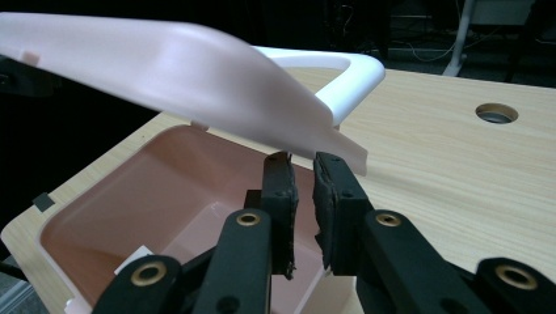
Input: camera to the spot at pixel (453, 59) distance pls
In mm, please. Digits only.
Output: 1538
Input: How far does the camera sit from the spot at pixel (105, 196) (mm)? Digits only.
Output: 261
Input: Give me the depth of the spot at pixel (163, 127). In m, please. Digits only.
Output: 0.538
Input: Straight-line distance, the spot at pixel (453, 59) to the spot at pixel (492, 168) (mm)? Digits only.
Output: 1493
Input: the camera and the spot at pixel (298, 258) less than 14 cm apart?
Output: no
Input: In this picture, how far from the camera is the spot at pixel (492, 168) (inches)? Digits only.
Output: 13.2
